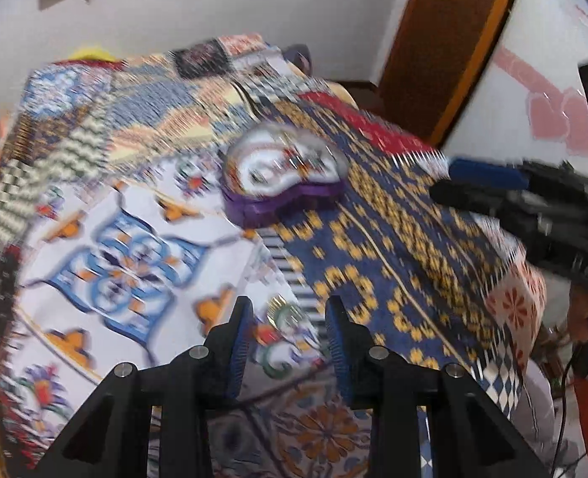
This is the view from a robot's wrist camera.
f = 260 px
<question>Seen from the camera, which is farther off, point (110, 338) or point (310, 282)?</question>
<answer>Of point (110, 338) and point (310, 282), the more distant from the viewpoint is point (310, 282).</answer>
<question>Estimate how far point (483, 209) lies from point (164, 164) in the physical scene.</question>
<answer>The straight-line distance between point (164, 164) and point (483, 209) is 243 millimeters.</answer>
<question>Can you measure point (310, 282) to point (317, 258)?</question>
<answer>Between point (310, 282) and point (317, 258), the distance is 19 millimeters.</answer>
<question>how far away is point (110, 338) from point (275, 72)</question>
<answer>The 3D distance between point (275, 72) and point (110, 338) comes to 657 millimeters.</answer>
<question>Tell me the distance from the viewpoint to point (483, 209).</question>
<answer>The estimated depth of point (483, 209) from the camera is 103 millimeters.</answer>
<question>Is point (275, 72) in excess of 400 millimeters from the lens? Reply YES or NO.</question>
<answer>YES</answer>
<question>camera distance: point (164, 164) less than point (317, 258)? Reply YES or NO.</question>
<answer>NO</answer>
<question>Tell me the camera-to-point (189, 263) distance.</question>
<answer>The depth of point (189, 263) is 164 millimeters.</answer>
